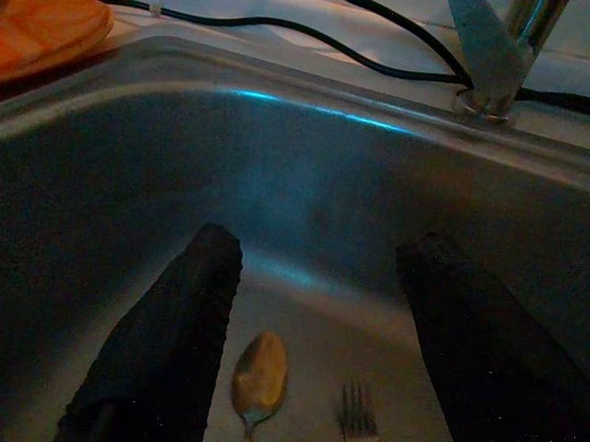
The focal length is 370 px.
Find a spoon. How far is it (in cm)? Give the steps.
Location: (259, 382)
Edges: (230, 384), (286, 388)
Apparent size = √((286 - 230)² + (388 - 384)²) = 56 px
Physical size ≈ 4.2 cm
Depth = focal length · physical size / apparent size = 370 · 4.2 / 56 = 27.8 cm
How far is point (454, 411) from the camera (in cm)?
7.3
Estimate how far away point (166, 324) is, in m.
0.063
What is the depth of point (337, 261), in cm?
32.3
